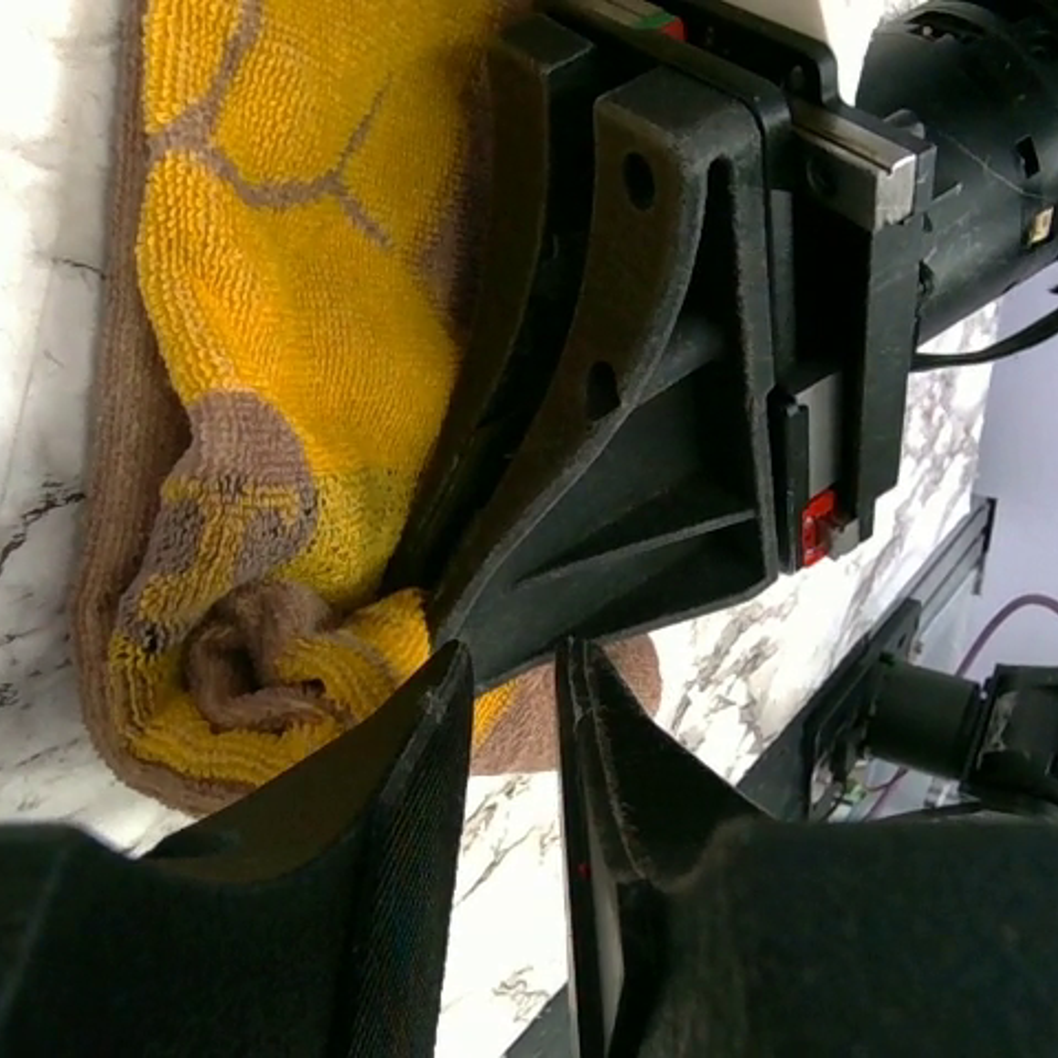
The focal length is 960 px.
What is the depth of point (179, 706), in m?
0.154
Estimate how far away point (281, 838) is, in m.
0.074
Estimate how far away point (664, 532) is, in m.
0.177
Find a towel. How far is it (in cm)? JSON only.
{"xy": [300, 122], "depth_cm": 14.9}
